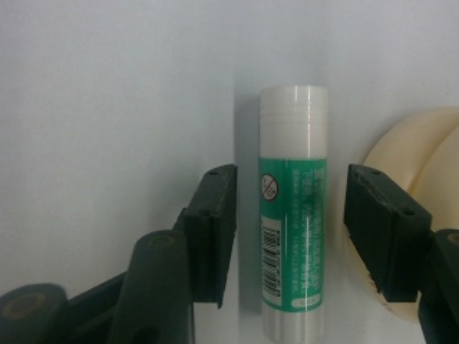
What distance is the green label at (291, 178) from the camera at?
0.108 meters.

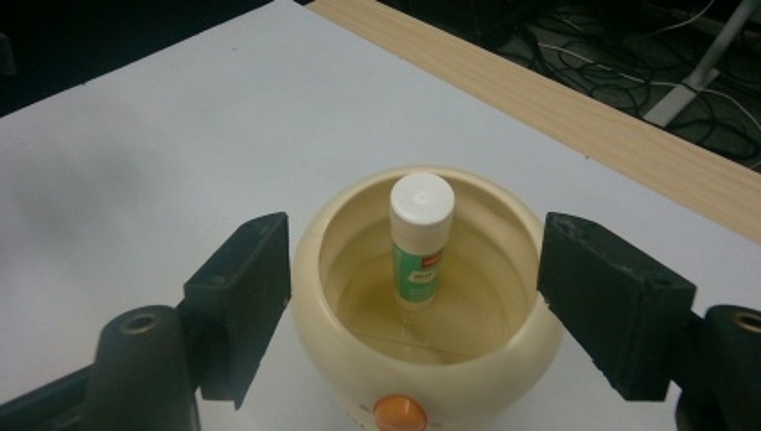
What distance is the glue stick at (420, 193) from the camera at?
0.153 meters.

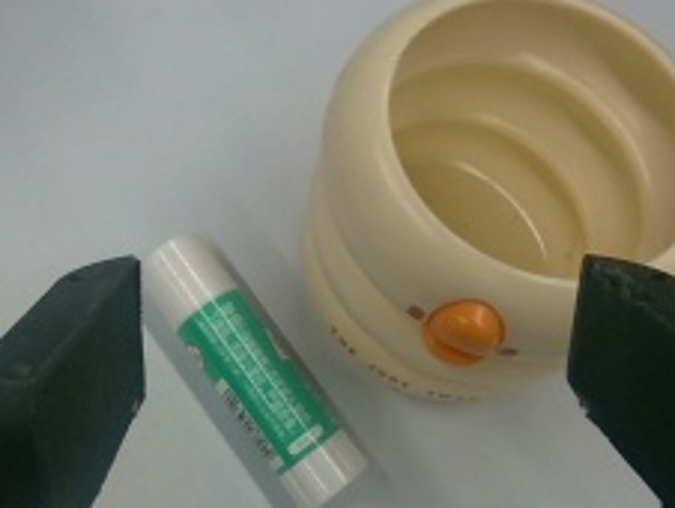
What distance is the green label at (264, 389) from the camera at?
0.200 meters.

